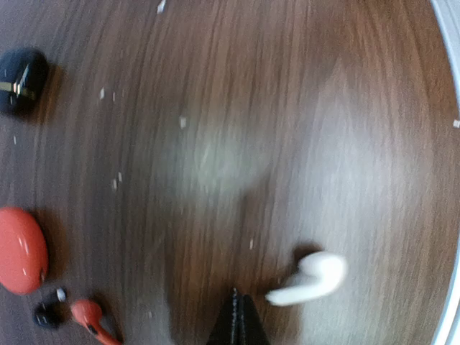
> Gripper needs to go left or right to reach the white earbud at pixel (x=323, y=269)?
Relative to the end effector, the white earbud at pixel (x=323, y=269) falls on the right.
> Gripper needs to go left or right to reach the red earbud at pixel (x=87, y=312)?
Relative to the end effector, the red earbud at pixel (x=87, y=312) falls on the left.
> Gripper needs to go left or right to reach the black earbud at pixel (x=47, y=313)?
Relative to the end effector, the black earbud at pixel (x=47, y=313) falls on the left.
